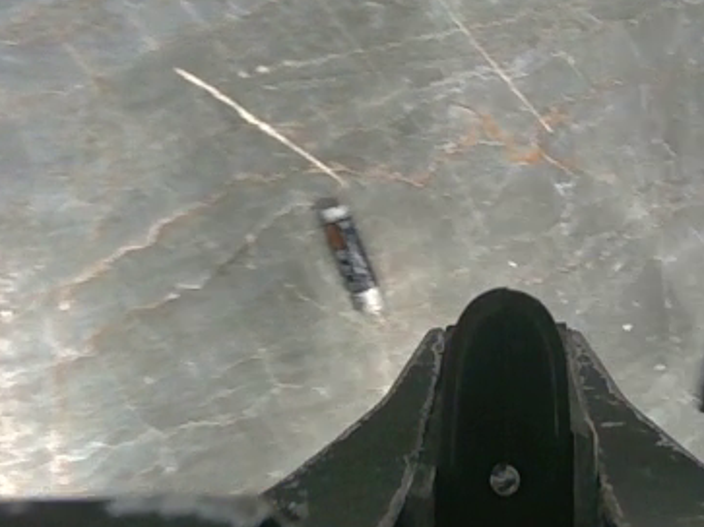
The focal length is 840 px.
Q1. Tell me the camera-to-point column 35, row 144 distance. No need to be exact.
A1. 293 millimeters.

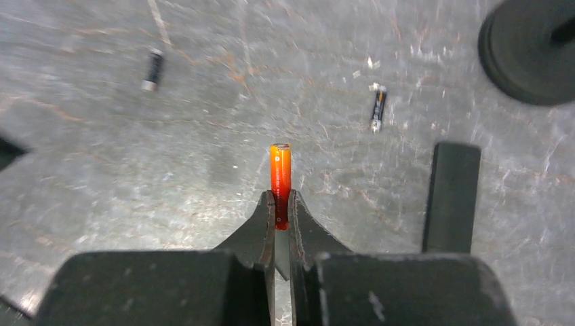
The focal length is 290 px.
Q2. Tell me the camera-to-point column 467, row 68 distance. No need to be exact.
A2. 279 millimeters.

